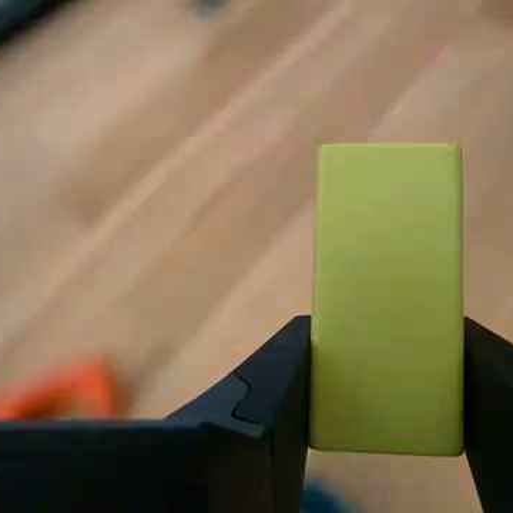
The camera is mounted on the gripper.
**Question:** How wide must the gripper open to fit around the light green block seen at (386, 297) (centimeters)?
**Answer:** 2.8 centimeters.

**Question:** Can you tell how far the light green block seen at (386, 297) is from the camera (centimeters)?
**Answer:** 8.7 centimeters.

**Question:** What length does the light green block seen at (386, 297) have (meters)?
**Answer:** 0.058 meters.

